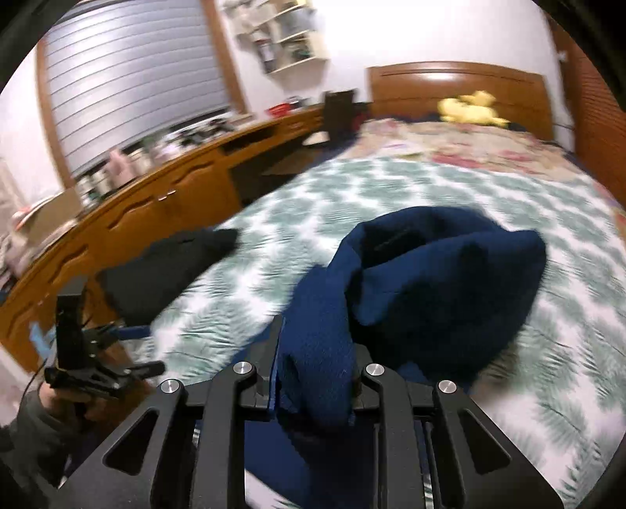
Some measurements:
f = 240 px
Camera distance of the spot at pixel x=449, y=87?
1.161 m

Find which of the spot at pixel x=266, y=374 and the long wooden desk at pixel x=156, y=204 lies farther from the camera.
The long wooden desk at pixel x=156, y=204

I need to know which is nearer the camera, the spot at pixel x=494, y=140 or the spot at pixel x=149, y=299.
The spot at pixel x=149, y=299

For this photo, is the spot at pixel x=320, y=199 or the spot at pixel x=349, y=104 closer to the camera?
The spot at pixel x=320, y=199

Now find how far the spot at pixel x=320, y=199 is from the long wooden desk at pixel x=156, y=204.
0.798 m

